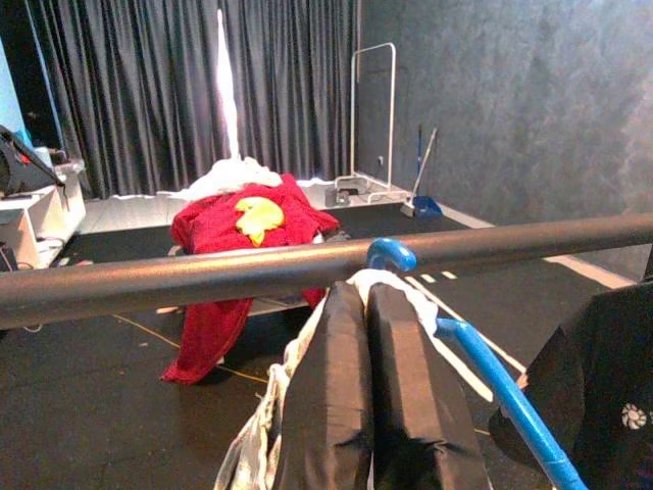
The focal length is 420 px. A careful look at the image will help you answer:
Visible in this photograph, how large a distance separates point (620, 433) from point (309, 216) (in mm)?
1097

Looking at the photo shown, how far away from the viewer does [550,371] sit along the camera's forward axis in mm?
589

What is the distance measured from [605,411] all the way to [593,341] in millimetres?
85

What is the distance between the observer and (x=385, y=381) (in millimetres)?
67

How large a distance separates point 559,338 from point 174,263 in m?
0.579

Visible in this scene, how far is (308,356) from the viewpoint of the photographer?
0.073 m

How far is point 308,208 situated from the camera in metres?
1.611

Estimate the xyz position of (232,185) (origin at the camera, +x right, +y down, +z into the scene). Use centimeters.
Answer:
(-41.3, -26.1, 173.4)

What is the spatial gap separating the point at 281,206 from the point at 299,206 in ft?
0.229

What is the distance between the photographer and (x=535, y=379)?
0.612 m

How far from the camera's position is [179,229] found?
1.666 m

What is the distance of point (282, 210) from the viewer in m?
1.539

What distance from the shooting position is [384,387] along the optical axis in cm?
6.7

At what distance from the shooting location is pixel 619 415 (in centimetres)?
50.1

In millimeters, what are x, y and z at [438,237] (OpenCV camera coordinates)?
(55, -5, 213)

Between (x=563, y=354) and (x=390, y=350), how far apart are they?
60.7cm

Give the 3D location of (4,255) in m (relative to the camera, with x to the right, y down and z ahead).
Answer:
(-1.314, 0.031, 1.672)
